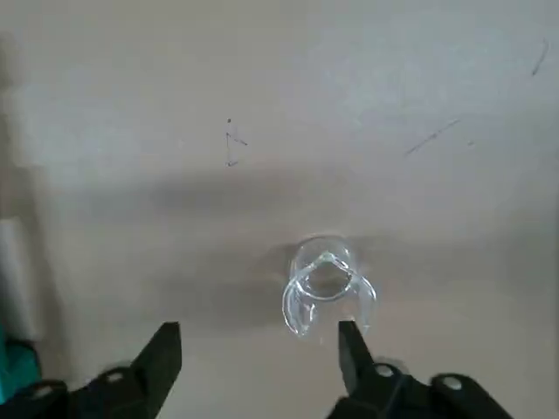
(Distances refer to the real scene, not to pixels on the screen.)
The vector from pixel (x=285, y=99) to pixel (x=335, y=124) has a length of 4 centimeters.
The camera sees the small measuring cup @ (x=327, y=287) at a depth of 24 centimeters.
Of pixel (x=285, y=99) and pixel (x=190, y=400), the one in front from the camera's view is pixel (x=285, y=99).
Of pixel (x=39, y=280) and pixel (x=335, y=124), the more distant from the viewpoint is pixel (x=39, y=280).
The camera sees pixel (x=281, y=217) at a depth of 23 centimeters.
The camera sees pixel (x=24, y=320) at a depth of 27 centimeters.
